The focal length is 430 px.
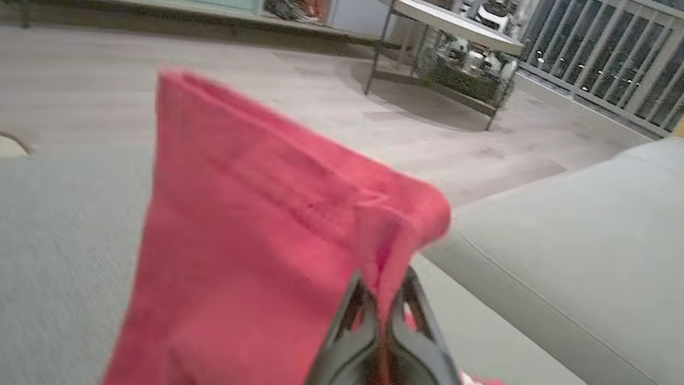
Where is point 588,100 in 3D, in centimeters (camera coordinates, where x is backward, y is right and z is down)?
(-317.9, 188.9, -70.6)

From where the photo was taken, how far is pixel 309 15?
2.40 m

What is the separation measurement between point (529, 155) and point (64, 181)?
6.657ft

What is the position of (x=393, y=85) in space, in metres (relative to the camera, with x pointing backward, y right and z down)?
(-2.400, 0.291, -0.589)

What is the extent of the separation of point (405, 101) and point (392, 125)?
40.6cm

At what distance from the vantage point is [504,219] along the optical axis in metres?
0.67

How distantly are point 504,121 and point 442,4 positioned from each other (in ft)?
3.11

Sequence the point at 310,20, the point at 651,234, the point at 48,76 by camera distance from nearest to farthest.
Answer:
the point at 651,234 → the point at 48,76 → the point at 310,20

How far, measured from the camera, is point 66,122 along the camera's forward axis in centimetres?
119.1

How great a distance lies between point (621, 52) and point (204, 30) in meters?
2.79

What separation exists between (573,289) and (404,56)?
259.5 centimetres

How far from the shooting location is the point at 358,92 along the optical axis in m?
2.14

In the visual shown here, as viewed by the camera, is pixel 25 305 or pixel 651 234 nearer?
pixel 25 305

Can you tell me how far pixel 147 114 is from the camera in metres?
1.34

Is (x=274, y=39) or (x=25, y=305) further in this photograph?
(x=274, y=39)

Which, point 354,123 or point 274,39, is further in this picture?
point 274,39

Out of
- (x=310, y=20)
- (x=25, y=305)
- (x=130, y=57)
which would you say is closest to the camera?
(x=25, y=305)

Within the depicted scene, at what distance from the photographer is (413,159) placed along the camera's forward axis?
1631 millimetres

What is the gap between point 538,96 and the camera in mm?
3295

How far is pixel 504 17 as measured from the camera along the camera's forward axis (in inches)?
98.43

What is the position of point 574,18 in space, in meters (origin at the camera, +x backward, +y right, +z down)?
(-3.131, 1.749, -1.309)

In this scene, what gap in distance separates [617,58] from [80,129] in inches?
130.88

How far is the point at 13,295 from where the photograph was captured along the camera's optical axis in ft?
0.96
